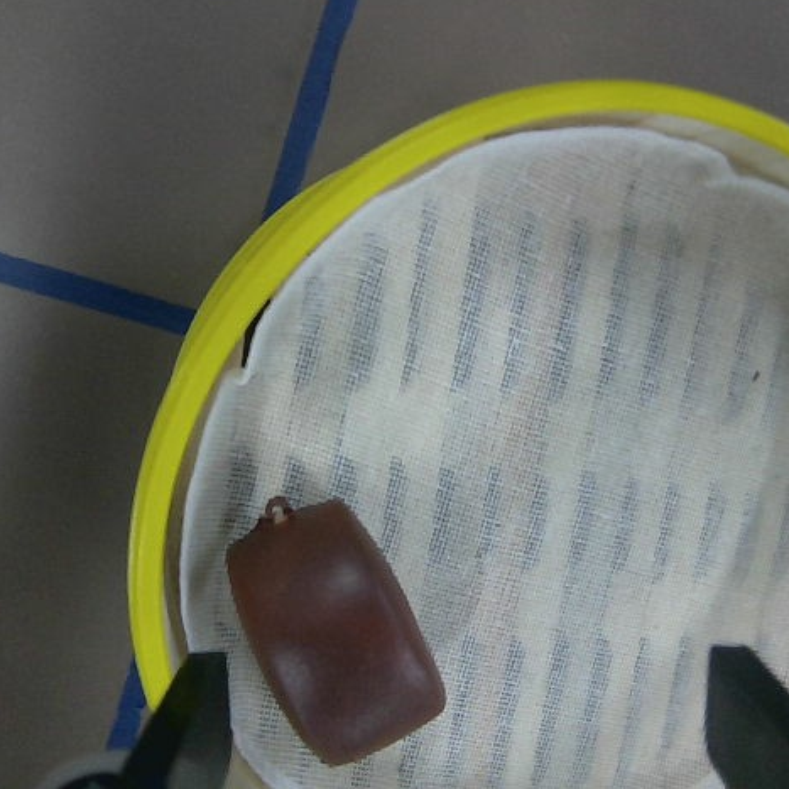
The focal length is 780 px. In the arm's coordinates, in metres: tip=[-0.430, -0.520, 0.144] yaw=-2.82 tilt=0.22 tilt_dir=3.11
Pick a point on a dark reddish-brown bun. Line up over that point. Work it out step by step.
Dark reddish-brown bun: pixel (333, 627)
Where the gripper would land: (402, 556)
Error right in the picture ≈ -0.023 m
Error up in the picture ≈ -0.002 m
Picture right, in the arm's axes = (cos(yaw), sin(yaw)) = (cos(-2.82), sin(-2.82)) = (-0.949, -0.316)
Picture up, in the arm's axes = (-sin(yaw), cos(yaw)) = (0.316, -0.949)
Move = error right × picture right + error up × picture up = -0.023 × (-0.949, -0.316) + (-0.002) × (0.316, -0.949) = (0.021, 0.009) m
New position = tip + move = (-0.430, -0.520) + (0.021, 0.009) = (-0.409, -0.511) m
Length of the move = √(0.021² + 0.009²) = 0.023 m
Lined up before the move (within 0.02 m)? 0.023 ≥ 0.02, so no
